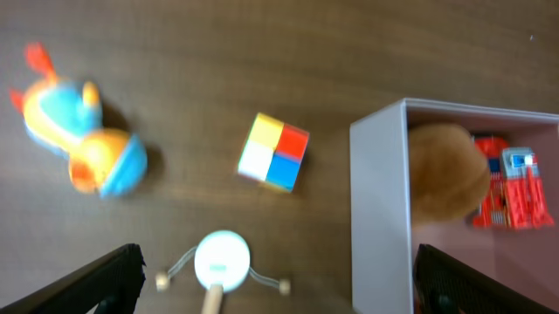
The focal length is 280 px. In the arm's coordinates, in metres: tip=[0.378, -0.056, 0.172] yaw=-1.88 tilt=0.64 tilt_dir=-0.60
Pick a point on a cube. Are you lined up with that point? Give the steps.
Cube: pixel (274, 149)
Going straight down, the gripper lands at: (239, 220)
Offset right in the image ≈ 0.024 m
Offset up in the image ≈ 0.062 m
Image right, in the arm's axes = (cos(yaw), sin(yaw)) = (cos(-1.88), sin(-1.88)) = (-0.304, -0.953)
Image up, in the arm's axes = (-sin(yaw), cos(yaw)) = (0.953, -0.304)
Move = offset right × image right + offset up × image up = 0.024 × (-0.304, -0.953) + 0.062 × (0.953, -0.304) = (0.052, -0.042) m
Target = tip + move = (0.378, -0.056) + (0.052, -0.042) = (0.430, -0.098) m
Length of the move = √(0.052² + (-0.042)²) = 0.067 m
Lined up (within 0.02 m)? 0.067 ≥ 0.02, so no
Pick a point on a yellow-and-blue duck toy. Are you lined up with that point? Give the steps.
Yellow-and-blue duck toy: pixel (58, 107)
Going straight down, the gripper lands at: (239, 220)
Offset right in the image ≈ -0.139 m
Offset up in the image ≈ 0.085 m
Image right, in the arm's axes = (cos(yaw), sin(yaw)) = (cos(-1.88), sin(-1.88)) = (-0.304, -0.953)
Image up, in the arm's axes = (-sin(yaw), cos(yaw)) = (0.953, -0.304)
Move = offset right × image right + offset up × image up = -0.139 × (-0.304, -0.953) + 0.085 × (0.953, -0.304) = (0.123, 0.107) m
Target = tip + move = (0.378, -0.056) + (0.123, 0.107) = (0.501, 0.051) m
Length of the move = √(0.123² + 0.107²) = 0.163 m
Lined up (within 0.02 m)? 0.163 ≥ 0.02, so no
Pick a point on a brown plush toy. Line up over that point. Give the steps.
Brown plush toy: pixel (449, 169)
Going straight down, the gripper lands at: (239, 220)
Offset right in the image ≈ 0.175 m
Offset up in the image ≈ 0.047 m
Image right, in the arm's axes = (cos(yaw), sin(yaw)) = (cos(-1.88), sin(-1.88)) = (-0.304, -0.953)
Image up, in the arm's axes = (-sin(yaw), cos(yaw)) = (0.953, -0.304)
Move = offset right × image right + offset up × image up = 0.175 × (-0.304, -0.953) + 0.047 × (0.953, -0.304) = (-0.008, -0.181) m
Target = tip + move = (0.378, -0.056) + (-0.008, -0.181) = (0.370, -0.237) m
Length of the move = √((-0.008)² + (-0.181)²) = 0.181 m
Already lined up (within 0.02 m)? 0.181 ≥ 0.02, so no
